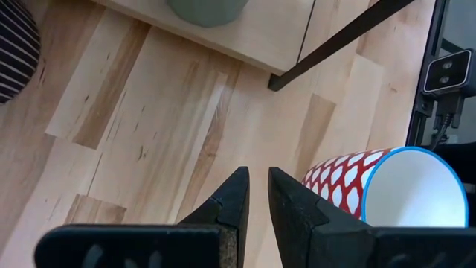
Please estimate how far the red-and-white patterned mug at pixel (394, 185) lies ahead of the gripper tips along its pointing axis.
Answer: around 7.9 centimeters
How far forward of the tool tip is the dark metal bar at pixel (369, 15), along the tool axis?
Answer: around 4.0 centimeters
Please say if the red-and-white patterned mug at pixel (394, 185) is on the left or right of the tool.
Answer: right
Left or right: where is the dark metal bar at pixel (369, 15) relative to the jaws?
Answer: right
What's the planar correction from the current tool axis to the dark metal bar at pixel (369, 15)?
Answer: right: 5.6 centimeters, up: 7.2 centimeters
